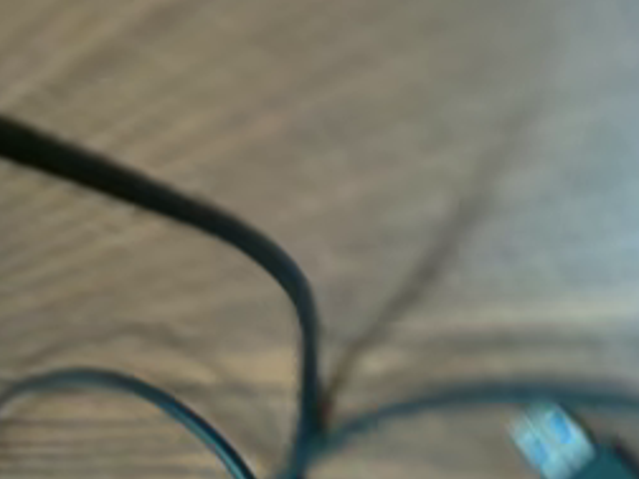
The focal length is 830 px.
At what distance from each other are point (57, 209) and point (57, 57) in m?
0.049

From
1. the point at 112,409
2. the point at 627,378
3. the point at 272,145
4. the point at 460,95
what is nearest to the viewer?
the point at 627,378

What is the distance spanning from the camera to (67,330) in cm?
25.1

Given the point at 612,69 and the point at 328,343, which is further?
the point at 328,343

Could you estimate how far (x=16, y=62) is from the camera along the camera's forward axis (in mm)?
271

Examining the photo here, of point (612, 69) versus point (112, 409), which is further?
point (112, 409)

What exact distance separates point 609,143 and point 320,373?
0.084 meters

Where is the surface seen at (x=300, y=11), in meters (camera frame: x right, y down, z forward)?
(-0.005, -0.057, 0.205)

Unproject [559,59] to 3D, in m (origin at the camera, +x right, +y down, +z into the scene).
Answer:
(0.049, -0.037, 0.168)

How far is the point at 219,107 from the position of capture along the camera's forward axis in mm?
219

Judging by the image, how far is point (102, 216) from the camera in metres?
0.244

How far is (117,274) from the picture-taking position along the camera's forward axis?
0.239 m

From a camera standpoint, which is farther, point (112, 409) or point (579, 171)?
point (112, 409)

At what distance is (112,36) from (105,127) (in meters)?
0.028

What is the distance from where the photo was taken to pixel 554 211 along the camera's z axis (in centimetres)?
16.8

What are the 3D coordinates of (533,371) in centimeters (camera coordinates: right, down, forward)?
(4.3, 2.6, 16.9)

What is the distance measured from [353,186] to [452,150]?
0.026 metres

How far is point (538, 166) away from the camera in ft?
0.556

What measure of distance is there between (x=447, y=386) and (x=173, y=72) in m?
0.116

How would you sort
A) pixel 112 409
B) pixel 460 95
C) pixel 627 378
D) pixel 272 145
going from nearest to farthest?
1. pixel 627 378
2. pixel 460 95
3. pixel 272 145
4. pixel 112 409

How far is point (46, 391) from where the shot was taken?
0.839 ft

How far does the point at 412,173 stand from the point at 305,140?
0.102ft

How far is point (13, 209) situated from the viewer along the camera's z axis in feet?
0.882
